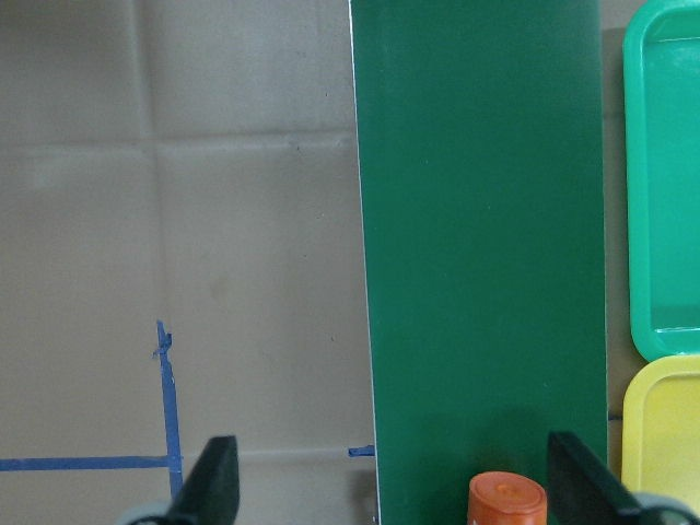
camera-to-pixel (97,233) distance - 0.386 m
measured distance pixel (97,233) to pixel (78,170) - 0.050 m
deeper object, pixel (357,78) vs pixel (78,170) - Pixel (78,170)
range to pixel (281,15) - 0.369 m
pixel (289,384) distance to camera - 0.394 m
